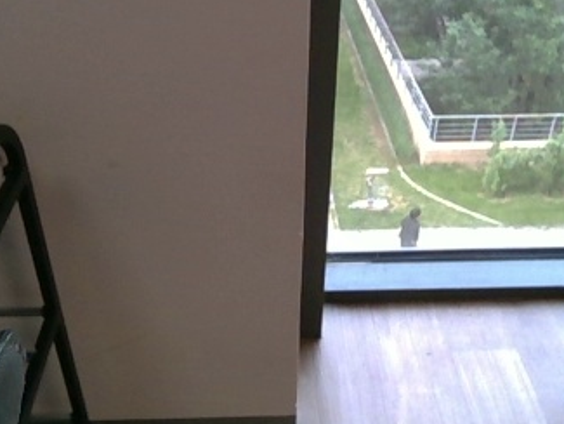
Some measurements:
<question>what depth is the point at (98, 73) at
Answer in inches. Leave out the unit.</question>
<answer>21.9</answer>
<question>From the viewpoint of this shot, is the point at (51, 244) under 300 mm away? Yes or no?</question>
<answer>no</answer>
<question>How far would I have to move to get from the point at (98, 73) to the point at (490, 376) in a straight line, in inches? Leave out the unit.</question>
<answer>30.0</answer>
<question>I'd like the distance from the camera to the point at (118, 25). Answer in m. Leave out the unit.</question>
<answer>0.536</answer>
